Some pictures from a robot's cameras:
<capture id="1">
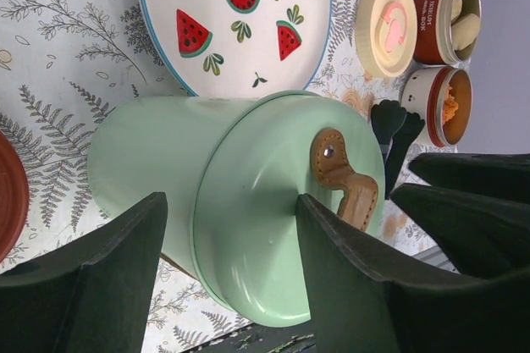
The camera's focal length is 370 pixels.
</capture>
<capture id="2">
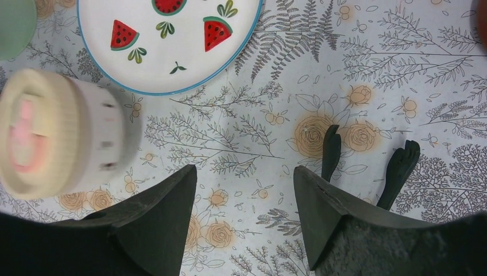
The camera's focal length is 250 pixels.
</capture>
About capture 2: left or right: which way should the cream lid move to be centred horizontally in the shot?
right
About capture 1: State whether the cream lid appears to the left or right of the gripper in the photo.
right
